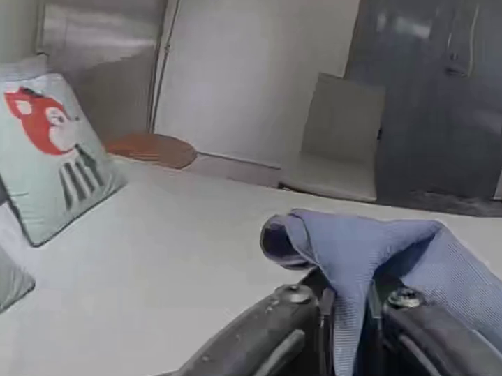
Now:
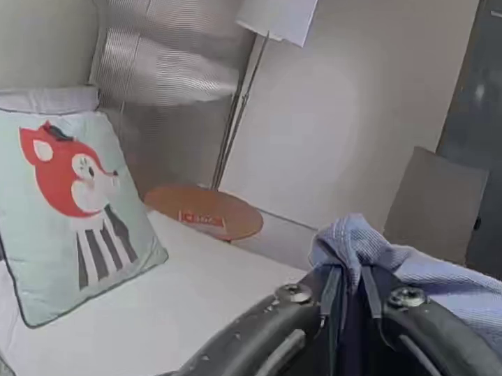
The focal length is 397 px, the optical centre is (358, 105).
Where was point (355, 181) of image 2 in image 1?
[273, 111]
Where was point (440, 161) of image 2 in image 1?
[345, 83]
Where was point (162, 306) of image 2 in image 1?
[130, 214]
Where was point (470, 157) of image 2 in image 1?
[373, 78]
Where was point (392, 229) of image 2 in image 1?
[306, 146]
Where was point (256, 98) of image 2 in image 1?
[176, 46]
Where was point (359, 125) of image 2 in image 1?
[271, 60]
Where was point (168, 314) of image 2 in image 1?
[136, 219]
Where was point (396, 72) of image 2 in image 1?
[301, 8]
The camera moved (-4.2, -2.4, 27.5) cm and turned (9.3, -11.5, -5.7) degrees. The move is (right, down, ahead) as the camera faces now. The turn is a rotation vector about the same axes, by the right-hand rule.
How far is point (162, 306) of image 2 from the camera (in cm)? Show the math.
In image 1: (130, 214)
Lens distortion: too large to triangulate
Depth by eye ~ 68.4 cm
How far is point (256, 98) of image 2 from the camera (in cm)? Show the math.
In image 1: (176, 46)
Lens distortion: too large to triangulate
Depth by eye ~ 260.4 cm
